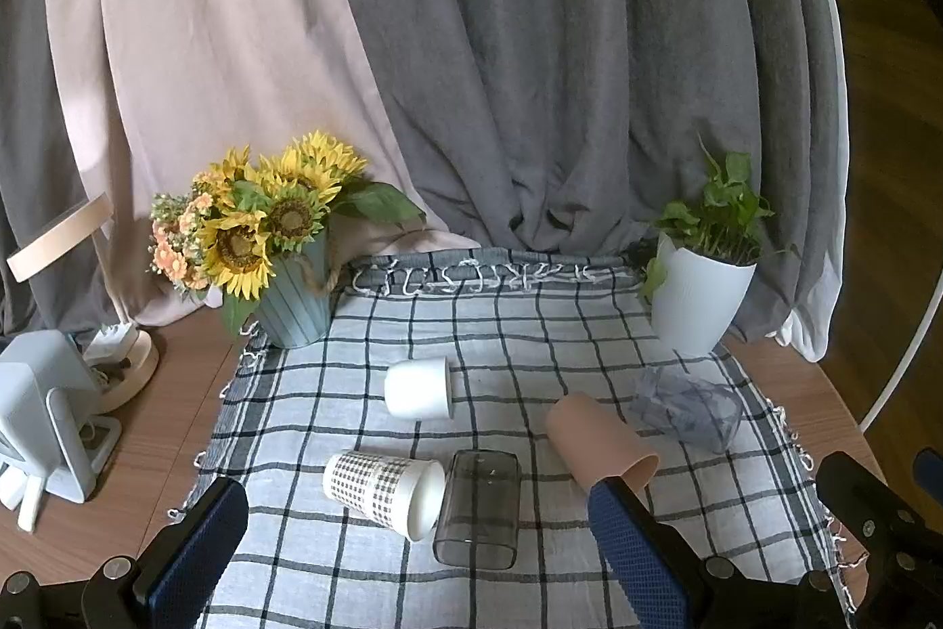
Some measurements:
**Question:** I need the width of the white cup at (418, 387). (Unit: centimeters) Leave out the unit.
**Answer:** 7.0

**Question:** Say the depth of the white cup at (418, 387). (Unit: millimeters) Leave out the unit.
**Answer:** 420

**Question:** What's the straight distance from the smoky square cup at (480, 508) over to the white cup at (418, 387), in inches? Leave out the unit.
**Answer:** 5.3

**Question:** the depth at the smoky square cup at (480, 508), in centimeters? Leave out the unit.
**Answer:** 37.0

